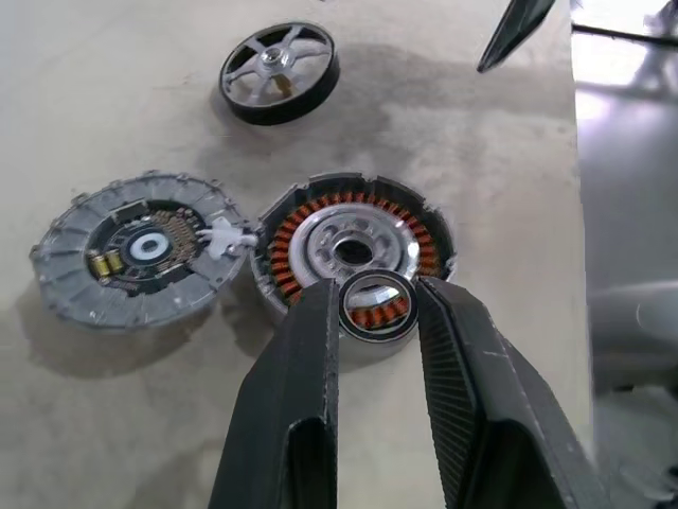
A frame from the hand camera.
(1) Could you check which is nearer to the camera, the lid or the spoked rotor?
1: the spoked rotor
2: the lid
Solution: 2
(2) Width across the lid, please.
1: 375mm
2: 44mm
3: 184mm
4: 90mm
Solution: 4
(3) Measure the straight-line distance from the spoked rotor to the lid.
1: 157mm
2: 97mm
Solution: 1
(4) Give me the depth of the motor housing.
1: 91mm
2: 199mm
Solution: 2
